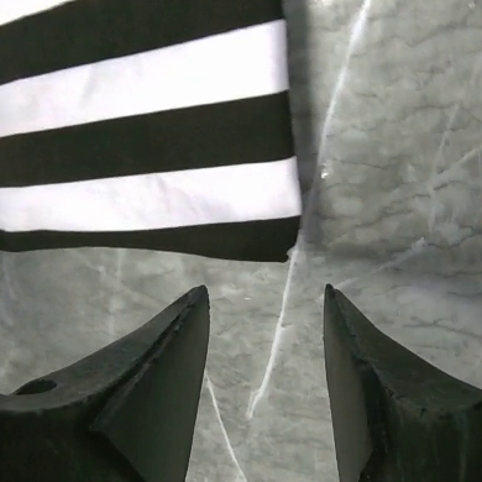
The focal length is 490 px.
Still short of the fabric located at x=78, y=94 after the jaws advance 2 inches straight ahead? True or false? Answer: True.
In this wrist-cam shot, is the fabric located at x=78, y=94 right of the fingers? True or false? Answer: False.
